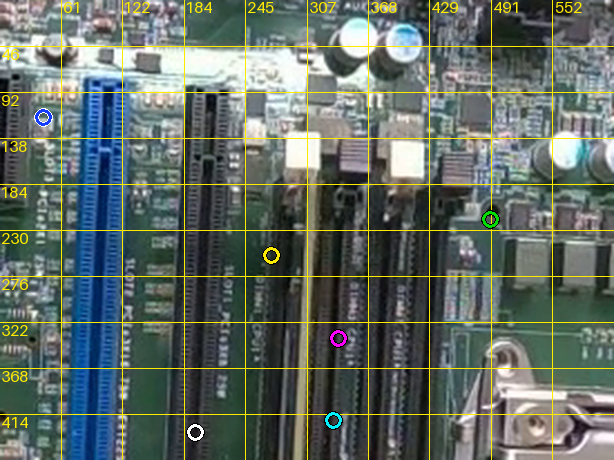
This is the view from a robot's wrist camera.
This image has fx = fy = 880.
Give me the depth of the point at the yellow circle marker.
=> 18.6 centimeters
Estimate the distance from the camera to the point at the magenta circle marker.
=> 18.5 centimeters
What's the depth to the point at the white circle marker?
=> 17.9 centimeters
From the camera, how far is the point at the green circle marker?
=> 19.5 centimeters
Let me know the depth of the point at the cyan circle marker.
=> 18.4 centimeters
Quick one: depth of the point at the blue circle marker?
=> 18.2 centimeters
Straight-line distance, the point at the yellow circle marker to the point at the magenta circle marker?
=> 2.2 centimeters
